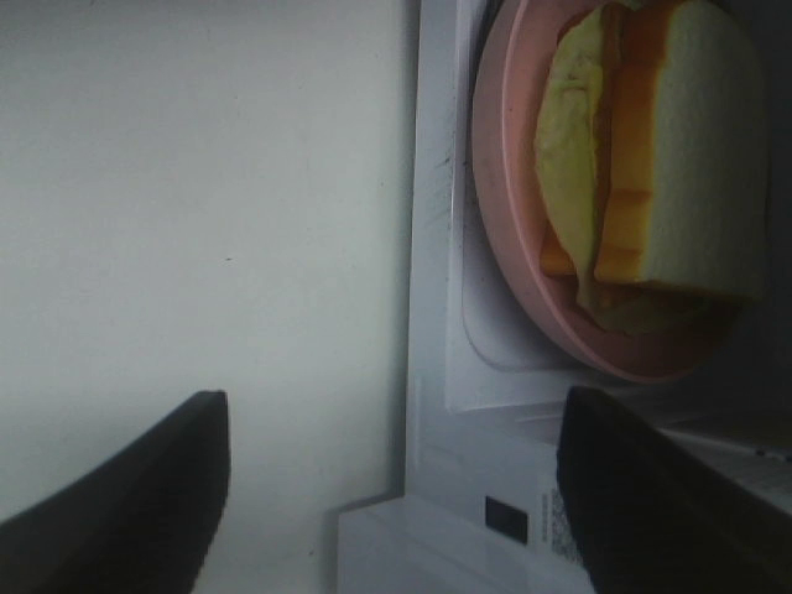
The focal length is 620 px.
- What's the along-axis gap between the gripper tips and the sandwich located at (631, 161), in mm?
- The sandwich located at (631, 161) lies ahead of the gripper tips, along the gripper axis, by 159 millimetres.
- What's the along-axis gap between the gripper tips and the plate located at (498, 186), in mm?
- The plate located at (498, 186) lies ahead of the gripper tips, along the gripper axis, by 124 millimetres.
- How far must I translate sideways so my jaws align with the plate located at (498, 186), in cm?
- Seen from the wrist camera, the plate located at (498, 186) is offset from the fingertips by 4 centimetres right.
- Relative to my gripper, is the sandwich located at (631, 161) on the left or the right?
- Relative to my fingers, the sandwich located at (631, 161) is on my right.
